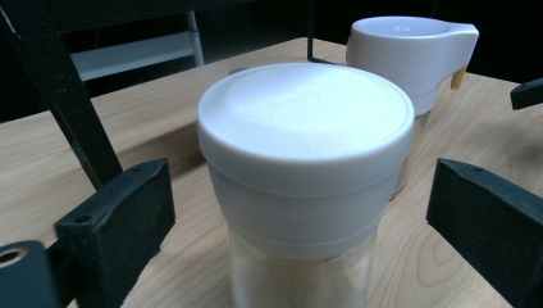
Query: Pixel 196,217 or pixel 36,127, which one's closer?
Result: Depth-wise, of pixel 36,127 and pixel 196,217, the nearer is pixel 196,217.
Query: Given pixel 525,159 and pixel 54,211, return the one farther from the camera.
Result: Of the two, pixel 525,159 and pixel 54,211, the farther is pixel 525,159.
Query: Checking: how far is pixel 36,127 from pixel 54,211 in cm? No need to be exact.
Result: Pixel 36,127 and pixel 54,211 sit about 12 cm from each other.
